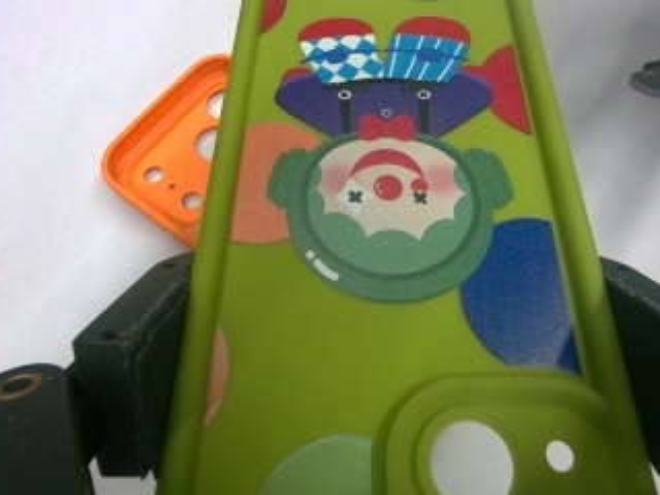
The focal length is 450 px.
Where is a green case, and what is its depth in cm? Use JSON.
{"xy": [403, 364], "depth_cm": 7.1}
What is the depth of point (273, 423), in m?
0.068
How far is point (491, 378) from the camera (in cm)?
6.9
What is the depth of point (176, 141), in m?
0.188
